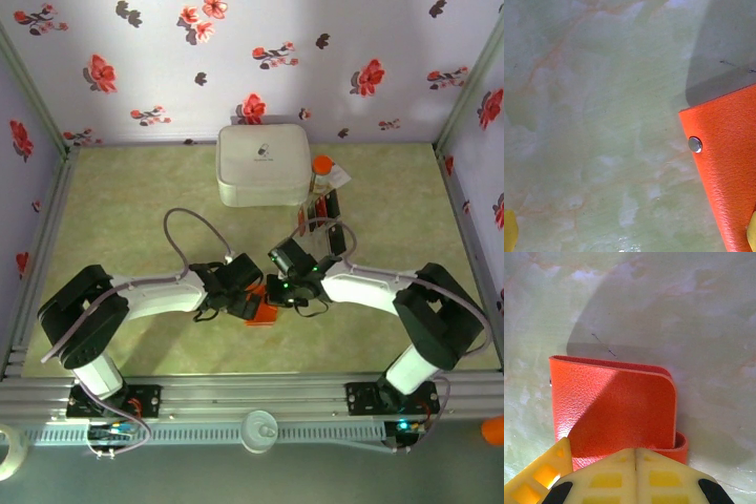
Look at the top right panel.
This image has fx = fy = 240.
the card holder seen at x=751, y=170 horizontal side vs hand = Right
